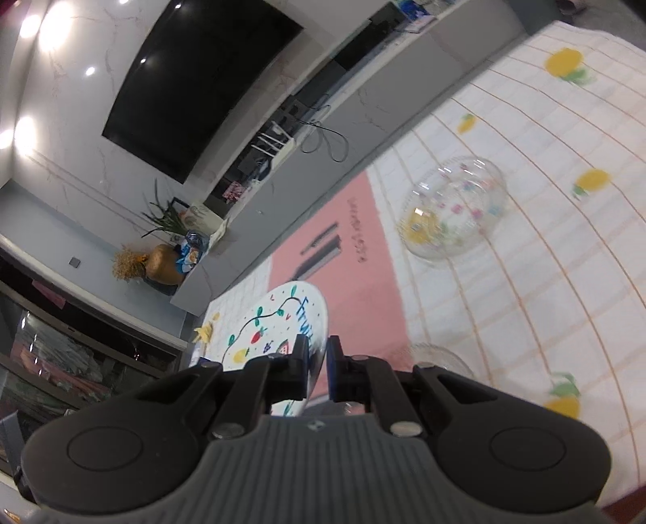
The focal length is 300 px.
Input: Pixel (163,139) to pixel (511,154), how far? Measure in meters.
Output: 1.76 m
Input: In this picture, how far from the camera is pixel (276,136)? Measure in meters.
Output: 1.55 m
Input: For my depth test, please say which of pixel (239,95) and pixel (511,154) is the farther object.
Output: pixel (239,95)
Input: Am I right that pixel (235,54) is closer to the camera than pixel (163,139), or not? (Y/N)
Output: Y
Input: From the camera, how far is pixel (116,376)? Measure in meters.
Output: 2.19 m
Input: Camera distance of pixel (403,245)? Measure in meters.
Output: 0.39 m
